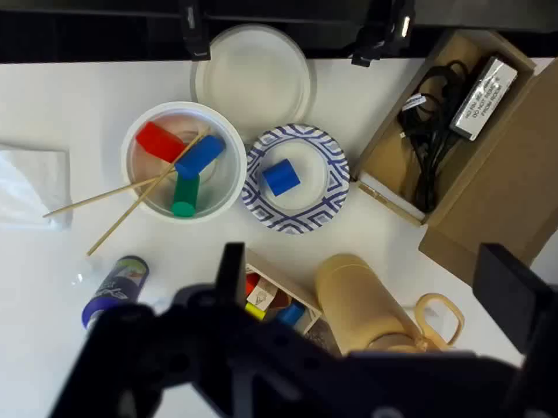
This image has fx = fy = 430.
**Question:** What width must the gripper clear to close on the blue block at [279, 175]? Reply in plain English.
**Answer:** Probably around 41 mm.

